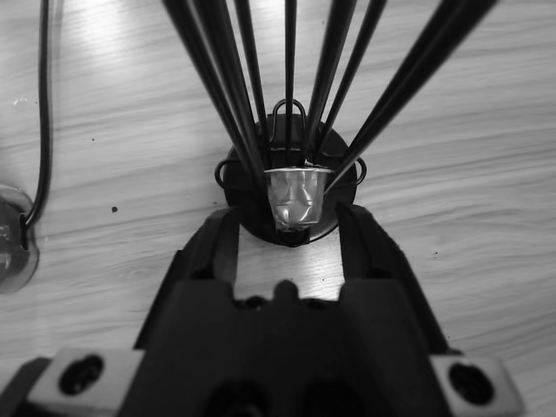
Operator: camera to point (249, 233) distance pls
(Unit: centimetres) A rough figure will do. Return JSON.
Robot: {"estimate_cm": 21}
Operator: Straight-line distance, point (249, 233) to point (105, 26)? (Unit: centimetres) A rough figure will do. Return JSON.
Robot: {"estimate_cm": 23}
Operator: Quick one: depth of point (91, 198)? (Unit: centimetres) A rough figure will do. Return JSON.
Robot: {"estimate_cm": 22}
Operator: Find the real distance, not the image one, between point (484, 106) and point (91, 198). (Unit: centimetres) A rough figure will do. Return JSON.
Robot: {"estimate_cm": 35}
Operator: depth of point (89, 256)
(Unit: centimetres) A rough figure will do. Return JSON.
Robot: {"estimate_cm": 21}
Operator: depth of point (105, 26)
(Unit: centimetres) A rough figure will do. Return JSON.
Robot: {"estimate_cm": 23}
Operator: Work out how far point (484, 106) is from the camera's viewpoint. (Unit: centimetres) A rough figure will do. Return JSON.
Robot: {"estimate_cm": 23}
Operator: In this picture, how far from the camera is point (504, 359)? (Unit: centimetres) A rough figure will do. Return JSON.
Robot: {"estimate_cm": 21}
